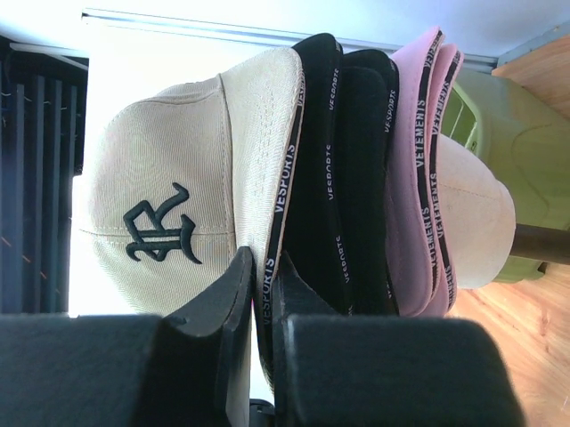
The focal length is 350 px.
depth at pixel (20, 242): 2184mm.
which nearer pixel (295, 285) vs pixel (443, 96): Pixel (295, 285).
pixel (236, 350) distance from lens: 65mm.
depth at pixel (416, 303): 146mm.
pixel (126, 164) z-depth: 201mm.
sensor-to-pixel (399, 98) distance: 138mm.
